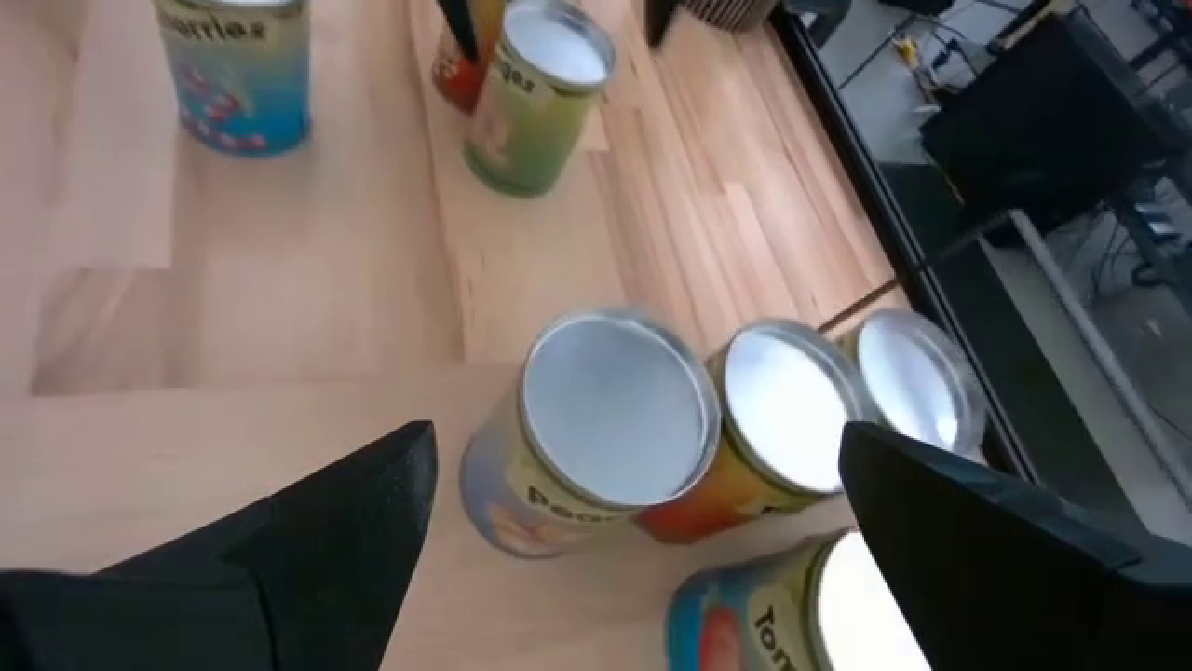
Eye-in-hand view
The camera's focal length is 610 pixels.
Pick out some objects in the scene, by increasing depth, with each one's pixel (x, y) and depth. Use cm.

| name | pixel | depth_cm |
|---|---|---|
| tin can | [820, 604] | 18.8 |
| tin can | [608, 416] | 19.0 |
| tin can | [786, 394] | 22.2 |
| tin can | [921, 383] | 25.2 |
| tin can | [241, 68] | 28.7 |
| tin can | [550, 64] | 32.3 |

